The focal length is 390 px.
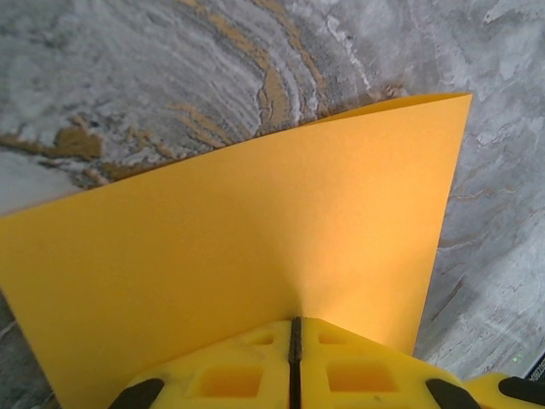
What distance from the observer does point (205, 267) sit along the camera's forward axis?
0.227ft

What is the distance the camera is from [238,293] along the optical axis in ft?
0.251

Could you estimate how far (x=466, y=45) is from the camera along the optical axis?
9.5 cm

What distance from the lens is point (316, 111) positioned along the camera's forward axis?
0.239 ft

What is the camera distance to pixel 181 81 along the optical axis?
2.18 inches

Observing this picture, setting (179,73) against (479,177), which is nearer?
(179,73)

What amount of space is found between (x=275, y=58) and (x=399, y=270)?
0.074 metres

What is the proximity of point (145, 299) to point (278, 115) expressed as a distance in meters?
0.038

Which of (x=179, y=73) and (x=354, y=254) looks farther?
(x=354, y=254)

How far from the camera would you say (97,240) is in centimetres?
5.6

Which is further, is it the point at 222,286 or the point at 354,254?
the point at 354,254

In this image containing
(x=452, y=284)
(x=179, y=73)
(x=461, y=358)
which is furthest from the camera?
(x=461, y=358)

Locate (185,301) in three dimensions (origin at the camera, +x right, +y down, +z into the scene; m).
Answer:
(-0.015, 0.017, 0.069)

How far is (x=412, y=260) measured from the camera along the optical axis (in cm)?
11.3

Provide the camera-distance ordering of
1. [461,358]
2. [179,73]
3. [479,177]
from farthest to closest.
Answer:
[461,358] > [479,177] > [179,73]

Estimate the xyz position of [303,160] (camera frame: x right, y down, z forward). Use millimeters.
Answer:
(6, -8, 73)

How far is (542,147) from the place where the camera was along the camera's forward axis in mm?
154

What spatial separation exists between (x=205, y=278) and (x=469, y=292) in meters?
0.138

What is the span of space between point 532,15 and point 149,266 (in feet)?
0.413

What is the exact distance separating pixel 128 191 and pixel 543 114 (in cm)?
15.5

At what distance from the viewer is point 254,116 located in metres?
0.065

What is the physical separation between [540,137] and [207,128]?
5.84 inches

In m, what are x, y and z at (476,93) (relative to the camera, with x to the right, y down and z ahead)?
(0.058, -0.032, 0.106)
